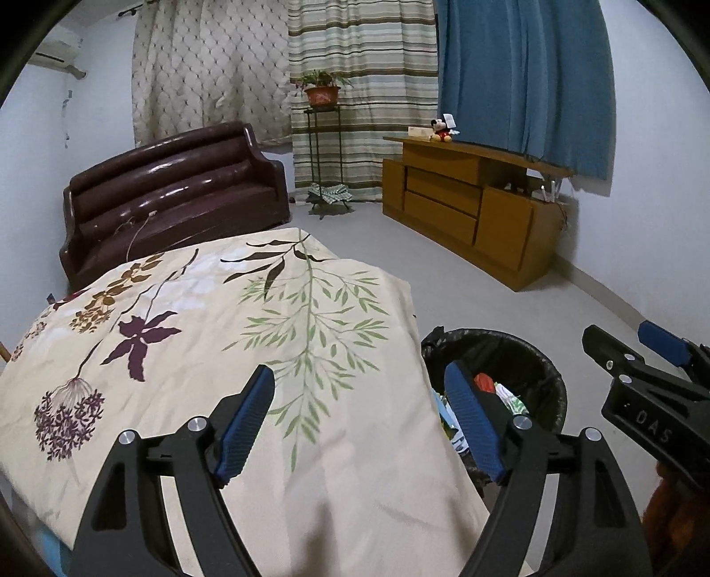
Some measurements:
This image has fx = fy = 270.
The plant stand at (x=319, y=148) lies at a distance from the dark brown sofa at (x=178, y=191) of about 1.28 m.
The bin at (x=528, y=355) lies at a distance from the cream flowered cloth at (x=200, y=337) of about 0.46 m.
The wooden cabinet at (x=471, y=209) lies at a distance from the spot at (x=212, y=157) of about 2.12 m.
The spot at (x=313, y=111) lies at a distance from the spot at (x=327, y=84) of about 0.26 m.
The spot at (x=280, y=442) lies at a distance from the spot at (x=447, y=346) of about 0.31 m.
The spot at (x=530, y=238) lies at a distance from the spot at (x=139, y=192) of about 2.75 m.
